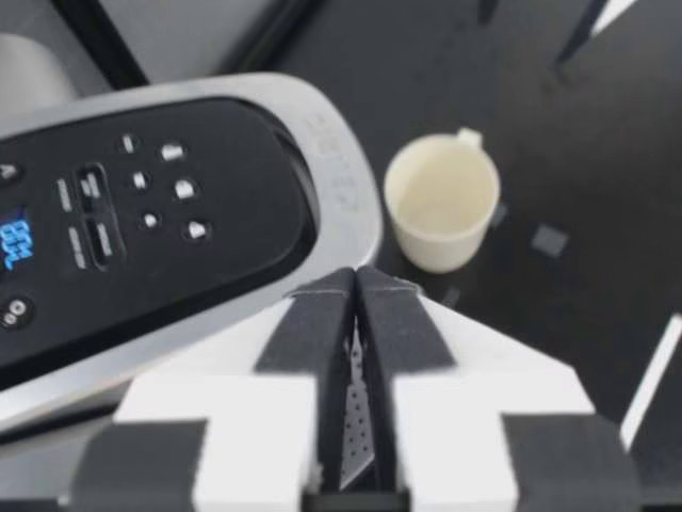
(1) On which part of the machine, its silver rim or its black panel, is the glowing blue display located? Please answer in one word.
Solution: Panel
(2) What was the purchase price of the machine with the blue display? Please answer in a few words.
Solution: Cannot tell from the photo.
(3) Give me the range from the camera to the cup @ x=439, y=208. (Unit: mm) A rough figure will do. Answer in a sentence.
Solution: The depth is 530 millimetres.
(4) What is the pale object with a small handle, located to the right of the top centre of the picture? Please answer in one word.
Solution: Cup
